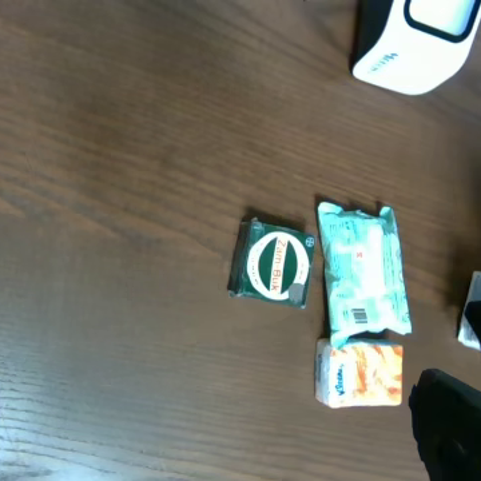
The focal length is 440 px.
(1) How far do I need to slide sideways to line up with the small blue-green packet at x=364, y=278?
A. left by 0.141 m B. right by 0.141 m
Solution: B
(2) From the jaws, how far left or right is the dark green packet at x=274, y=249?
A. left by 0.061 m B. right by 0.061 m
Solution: B
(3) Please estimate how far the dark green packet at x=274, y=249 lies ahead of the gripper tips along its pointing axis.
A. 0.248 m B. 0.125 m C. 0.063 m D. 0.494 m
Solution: A
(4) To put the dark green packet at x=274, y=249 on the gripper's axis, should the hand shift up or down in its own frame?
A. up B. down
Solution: B
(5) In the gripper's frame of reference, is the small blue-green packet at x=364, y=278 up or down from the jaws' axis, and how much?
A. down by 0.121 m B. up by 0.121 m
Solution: A
